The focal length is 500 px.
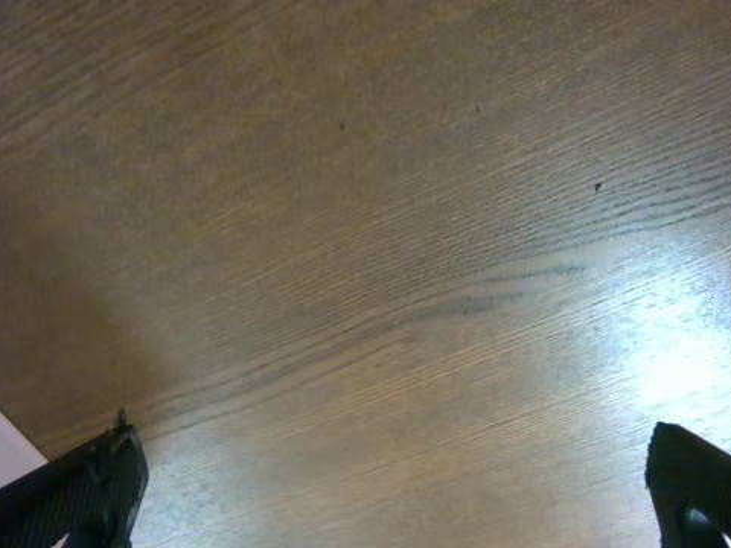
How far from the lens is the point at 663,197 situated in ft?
0.777

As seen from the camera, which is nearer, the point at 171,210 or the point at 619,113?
the point at 619,113

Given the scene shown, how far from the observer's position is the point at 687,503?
0.262 feet

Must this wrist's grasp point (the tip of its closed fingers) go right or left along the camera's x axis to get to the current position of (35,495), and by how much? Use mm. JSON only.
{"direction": "left", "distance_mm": 49}

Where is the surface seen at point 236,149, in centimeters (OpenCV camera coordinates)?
(-6.1, -5.9, 23.8)

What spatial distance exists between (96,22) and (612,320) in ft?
0.953

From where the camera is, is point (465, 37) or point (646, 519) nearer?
point (465, 37)

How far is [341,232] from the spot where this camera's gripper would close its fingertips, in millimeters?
166

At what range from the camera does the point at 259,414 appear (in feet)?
0.964

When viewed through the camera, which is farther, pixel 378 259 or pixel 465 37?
pixel 378 259

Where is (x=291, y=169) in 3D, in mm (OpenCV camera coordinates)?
(-36, -51, 241)

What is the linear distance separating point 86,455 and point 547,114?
220 mm

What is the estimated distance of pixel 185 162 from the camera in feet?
0.791

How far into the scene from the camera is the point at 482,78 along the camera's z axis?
222mm

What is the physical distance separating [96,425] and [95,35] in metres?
0.217

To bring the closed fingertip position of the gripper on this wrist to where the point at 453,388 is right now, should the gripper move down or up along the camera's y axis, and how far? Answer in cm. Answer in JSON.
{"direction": "down", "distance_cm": 3.2}

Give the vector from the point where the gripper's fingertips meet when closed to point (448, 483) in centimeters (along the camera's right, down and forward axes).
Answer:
(4.9, 9.7, 21.3)

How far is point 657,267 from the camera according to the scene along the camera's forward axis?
0.250m

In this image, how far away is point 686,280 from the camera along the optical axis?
0.252m

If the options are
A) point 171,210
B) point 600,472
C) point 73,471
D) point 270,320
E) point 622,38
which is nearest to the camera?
point 73,471

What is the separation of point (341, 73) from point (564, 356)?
190 mm

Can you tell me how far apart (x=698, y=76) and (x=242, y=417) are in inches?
11.59

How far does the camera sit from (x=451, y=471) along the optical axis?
0.304 m

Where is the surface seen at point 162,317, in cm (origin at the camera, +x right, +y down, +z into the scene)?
(-11.0, 2.4, 27.3)

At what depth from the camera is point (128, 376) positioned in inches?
11.34

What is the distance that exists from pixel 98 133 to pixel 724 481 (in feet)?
0.868

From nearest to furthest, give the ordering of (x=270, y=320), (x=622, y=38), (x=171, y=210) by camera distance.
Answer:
(x=622, y=38), (x=171, y=210), (x=270, y=320)
